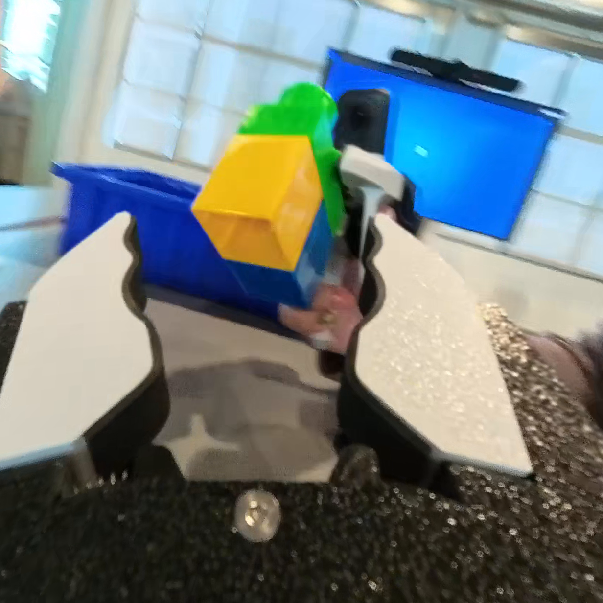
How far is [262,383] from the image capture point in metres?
0.309

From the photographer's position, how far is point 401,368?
0.079m

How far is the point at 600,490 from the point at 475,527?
0.076 ft

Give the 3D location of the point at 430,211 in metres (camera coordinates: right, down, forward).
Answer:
(0.923, -0.689, 2.952)

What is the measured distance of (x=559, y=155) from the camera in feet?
13.338

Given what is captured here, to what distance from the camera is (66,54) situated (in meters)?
3.317

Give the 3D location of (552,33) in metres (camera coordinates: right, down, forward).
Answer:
(2.232, -2.433, 3.506)

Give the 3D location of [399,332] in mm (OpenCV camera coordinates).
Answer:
(19, 5, 86)

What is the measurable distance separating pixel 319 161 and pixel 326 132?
0.49 inches

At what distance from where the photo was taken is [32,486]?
2.21 inches

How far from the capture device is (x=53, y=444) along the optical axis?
0.061 metres

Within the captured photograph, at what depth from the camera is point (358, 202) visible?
190 millimetres

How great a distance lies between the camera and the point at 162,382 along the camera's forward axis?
0.073 m

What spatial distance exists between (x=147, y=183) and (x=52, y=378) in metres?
0.612

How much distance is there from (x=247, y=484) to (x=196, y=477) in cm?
16.5

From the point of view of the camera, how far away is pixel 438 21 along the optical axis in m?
3.634
